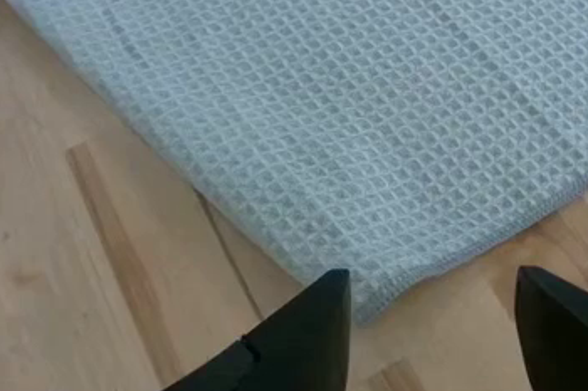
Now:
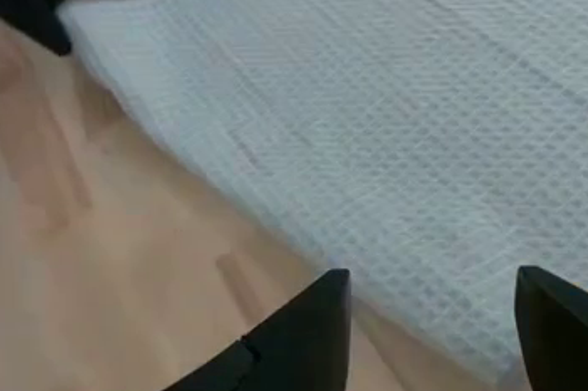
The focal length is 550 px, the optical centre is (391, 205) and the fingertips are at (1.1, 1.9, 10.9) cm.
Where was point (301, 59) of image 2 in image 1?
out of view
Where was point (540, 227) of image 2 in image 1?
[422, 170]
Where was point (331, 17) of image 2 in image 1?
out of view
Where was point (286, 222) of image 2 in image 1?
[155, 120]
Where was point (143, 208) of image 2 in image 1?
out of view
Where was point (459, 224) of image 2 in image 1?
[342, 153]
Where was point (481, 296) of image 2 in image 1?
[350, 227]
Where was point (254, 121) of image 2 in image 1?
[136, 6]
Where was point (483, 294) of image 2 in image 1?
[352, 225]
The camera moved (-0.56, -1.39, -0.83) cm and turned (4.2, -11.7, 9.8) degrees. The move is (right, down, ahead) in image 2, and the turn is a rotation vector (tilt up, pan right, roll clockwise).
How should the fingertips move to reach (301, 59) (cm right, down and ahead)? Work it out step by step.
Match in image 1: out of view, so can't triangulate
Estimated depth ~ 32.0 cm
Right of the camera = (x - centre x) * depth / focal length = (301 - 391) * 32.0 / 550 = -5.2 cm
Down from the camera = (y - centre y) * depth / focal length = (59 - 205) * 32.0 / 550 = -8.5 cm
From the fingertips = (right, down, depth) - fingertips = (-5.2, -8.5, 32.0) - (1.1, 1.9, 10.9) = (-6.3, -10.4, 21.1) cm
If I closed now, would that point be between the fingertips? no
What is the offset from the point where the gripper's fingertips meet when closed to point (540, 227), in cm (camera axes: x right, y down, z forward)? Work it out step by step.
Match in image 1: (422, 170)
Lens distortion: small
Corrected for the turn = (422, 170) rotated by (-4.2, 11.7, -9.8) degrees = (534, 195)
Parallax in y = 195 - 227 = -32 px
Pixels from centre = 195 - 205 = -10 px
Depth = (focal length * move down - pixels from centre * move ahead) / parallax = (550 * (-1.39) - (-10) * (-0.83)) / (-32) = (-764.5 - 8.3) / (-32) = -772.8 / (-32) = 24.1 cm
Right of the camera = (x - centre x) * depth / focal length = (540 - 391) * 24.1 / 550 = 6.5 cm
Down from the camera = (y - centre y) * depth / focal length = (227 - 205) * 24.1 / 550 = 1.0 cm
From the fingertips = (right, down, depth) - fingertips = (6.5, 1.0, 24.1) - (1.1, 1.9, 10.9) = (5.4, -0.9, 13.2) cm
If I closed now, would that point be between the fingertips? no
